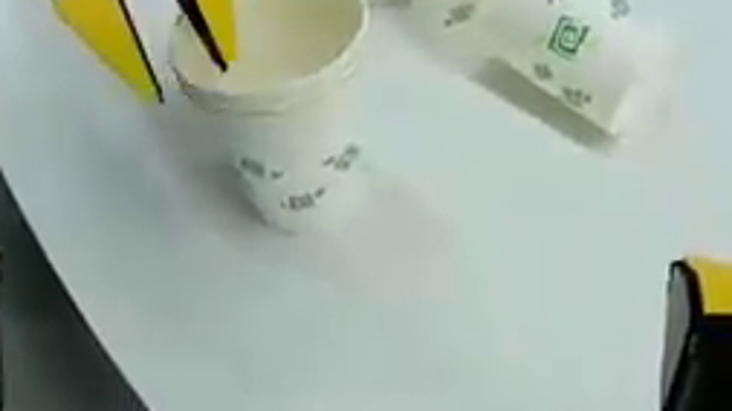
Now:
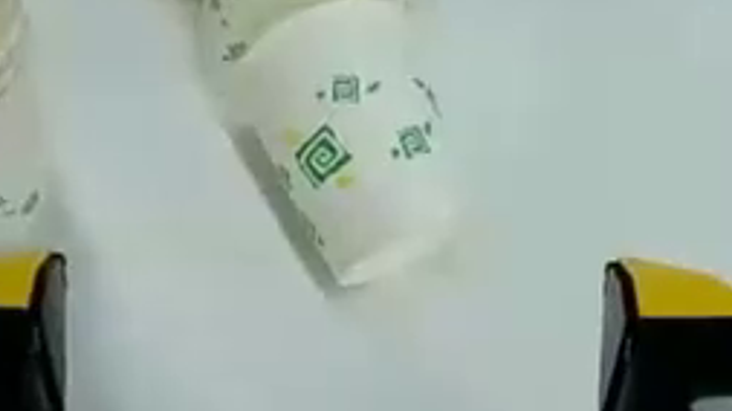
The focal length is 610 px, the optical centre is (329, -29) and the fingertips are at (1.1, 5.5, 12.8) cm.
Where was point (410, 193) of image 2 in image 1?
[637, 40]
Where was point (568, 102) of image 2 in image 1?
out of view
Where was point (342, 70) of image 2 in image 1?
out of view
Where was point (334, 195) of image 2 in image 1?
[586, 59]
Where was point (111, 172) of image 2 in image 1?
[399, 132]
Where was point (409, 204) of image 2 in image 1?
[639, 49]
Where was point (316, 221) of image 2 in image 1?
[578, 86]
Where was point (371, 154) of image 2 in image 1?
[601, 22]
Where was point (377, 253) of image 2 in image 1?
[627, 97]
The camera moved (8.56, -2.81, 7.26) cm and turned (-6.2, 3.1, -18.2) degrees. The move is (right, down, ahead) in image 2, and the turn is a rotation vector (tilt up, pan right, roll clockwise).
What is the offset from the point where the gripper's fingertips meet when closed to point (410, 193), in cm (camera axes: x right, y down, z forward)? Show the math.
In image 1: (637, 40)
Lens distortion: too large to triangulate
Depth ≈ 18.3 cm
Right of the camera ≈ 2.6 cm
Down from the camera ≈ 7.0 cm
From the fingertips = (right, down, depth) − fingertips = (2.6, 7.0, 18.3) − (1.1, 5.5, 12.8) = (1.5, 1.5, 5.5) cm
Between the fingers? no
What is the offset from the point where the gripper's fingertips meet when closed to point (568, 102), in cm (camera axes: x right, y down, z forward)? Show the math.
In image 1: out of view, so can't triangulate
Depth ≈ 29.5 cm
Right of the camera ≈ 12.4 cm
Down from the camera ≈ 6.8 cm
From the fingertips = (right, down, depth) − fingertips = (12.4, 6.8, 29.5) − (1.1, 5.5, 12.8) = (11.3, 1.3, 16.7) cm
Between the fingers? no
